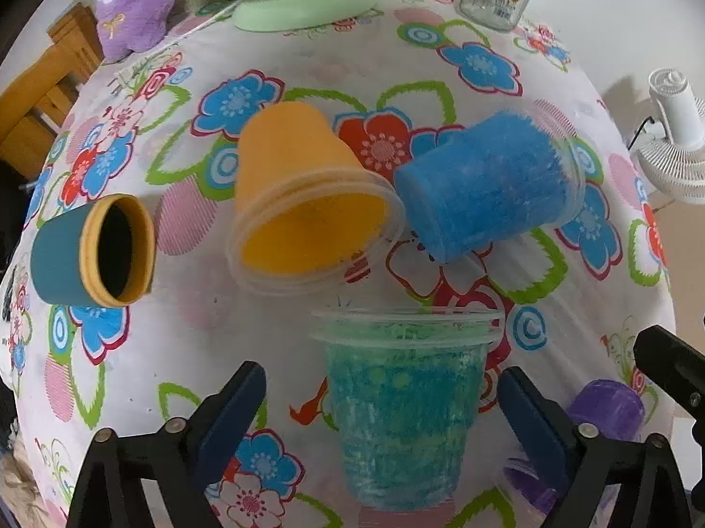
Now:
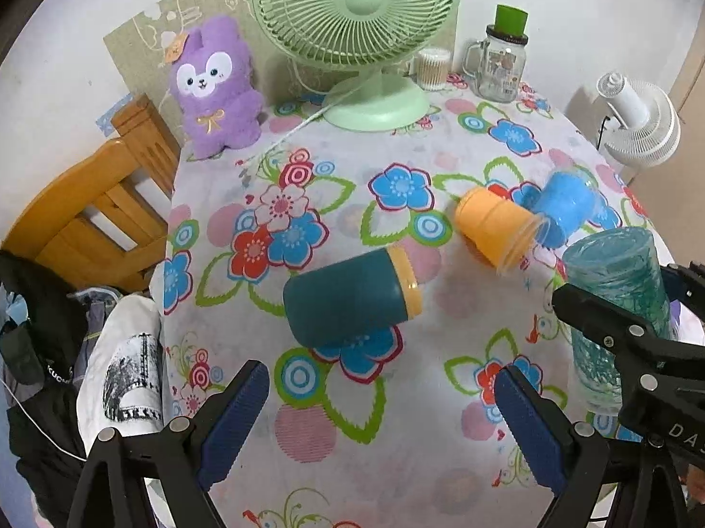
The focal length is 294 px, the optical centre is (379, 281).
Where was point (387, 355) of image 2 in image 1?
[112, 341]
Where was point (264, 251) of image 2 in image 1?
[84, 175]
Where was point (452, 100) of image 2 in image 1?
[411, 9]
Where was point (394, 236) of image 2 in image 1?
[178, 174]
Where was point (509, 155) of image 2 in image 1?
[452, 83]
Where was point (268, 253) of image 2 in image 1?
[85, 178]
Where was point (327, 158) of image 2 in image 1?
[192, 63]
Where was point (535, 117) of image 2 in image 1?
[538, 59]
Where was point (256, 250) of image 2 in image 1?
[81, 173]
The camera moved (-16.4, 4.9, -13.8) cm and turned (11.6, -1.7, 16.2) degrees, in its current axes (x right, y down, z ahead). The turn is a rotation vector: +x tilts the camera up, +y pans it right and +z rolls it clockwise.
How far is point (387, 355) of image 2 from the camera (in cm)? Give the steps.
In image 1: (112, 341)
Lens distortion: too large to triangulate
Depth ≈ 26.3 cm
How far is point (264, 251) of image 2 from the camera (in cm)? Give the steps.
In image 1: (84, 175)
Lens distortion: too large to triangulate
Depth ≈ 31.4 cm
